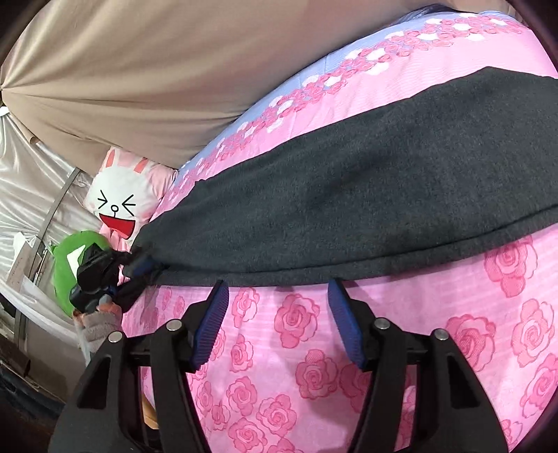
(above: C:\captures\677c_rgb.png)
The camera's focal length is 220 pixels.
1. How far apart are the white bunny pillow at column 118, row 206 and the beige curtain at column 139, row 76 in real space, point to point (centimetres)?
Approx. 52.4 cm
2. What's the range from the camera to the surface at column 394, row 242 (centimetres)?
Approx. 10.6 cm
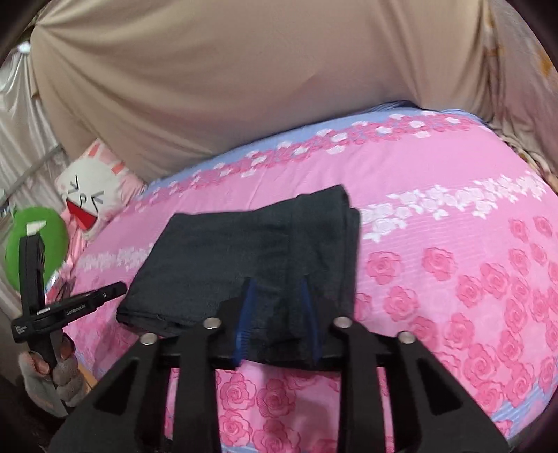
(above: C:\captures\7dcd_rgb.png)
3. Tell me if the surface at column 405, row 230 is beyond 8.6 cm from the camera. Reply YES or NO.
YES
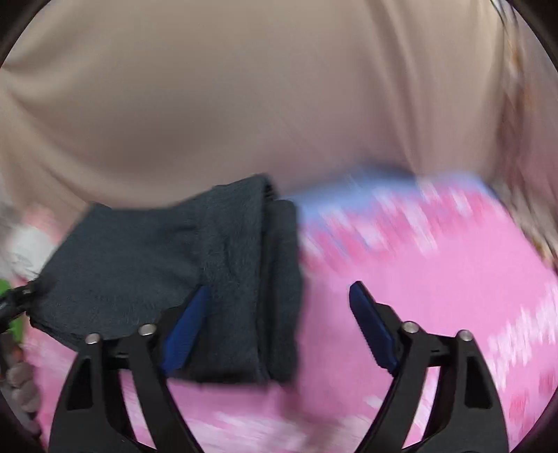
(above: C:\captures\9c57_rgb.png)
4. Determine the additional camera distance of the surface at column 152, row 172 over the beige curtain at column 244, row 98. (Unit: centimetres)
Approx. 6.0 cm
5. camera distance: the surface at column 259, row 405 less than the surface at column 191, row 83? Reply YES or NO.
YES
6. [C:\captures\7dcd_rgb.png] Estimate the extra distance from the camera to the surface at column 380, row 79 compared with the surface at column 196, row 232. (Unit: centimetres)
Approx. 11.2 cm
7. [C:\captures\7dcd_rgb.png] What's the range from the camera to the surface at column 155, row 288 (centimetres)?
Approx. 23.1 cm
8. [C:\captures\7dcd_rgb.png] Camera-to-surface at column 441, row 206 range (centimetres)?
Approx. 20.3 cm
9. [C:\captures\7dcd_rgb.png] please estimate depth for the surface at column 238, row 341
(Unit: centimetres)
Approx. 6.9 cm
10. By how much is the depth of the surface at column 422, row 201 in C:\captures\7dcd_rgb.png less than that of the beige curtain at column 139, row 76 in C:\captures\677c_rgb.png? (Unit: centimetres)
10.5 cm
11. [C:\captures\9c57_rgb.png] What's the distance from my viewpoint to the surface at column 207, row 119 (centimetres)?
Approx. 27.3 cm
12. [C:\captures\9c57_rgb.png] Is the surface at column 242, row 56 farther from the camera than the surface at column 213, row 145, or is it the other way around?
The surface at column 213, row 145
